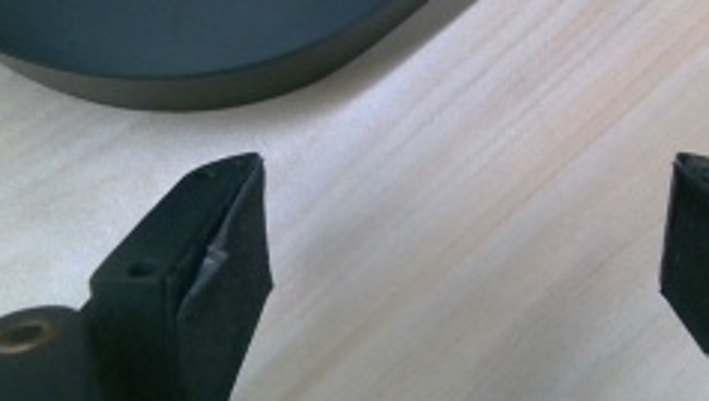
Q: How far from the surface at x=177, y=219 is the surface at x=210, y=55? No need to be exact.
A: About 9 centimetres.
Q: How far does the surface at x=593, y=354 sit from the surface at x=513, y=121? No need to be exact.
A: About 6 centimetres.
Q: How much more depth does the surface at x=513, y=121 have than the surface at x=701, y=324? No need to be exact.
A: About 7 centimetres.
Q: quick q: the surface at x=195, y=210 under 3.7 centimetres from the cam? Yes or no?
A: No.
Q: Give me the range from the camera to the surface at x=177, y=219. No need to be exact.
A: About 8 centimetres.
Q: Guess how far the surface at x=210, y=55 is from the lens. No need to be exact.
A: About 16 centimetres.
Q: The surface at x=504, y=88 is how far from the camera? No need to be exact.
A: About 16 centimetres.
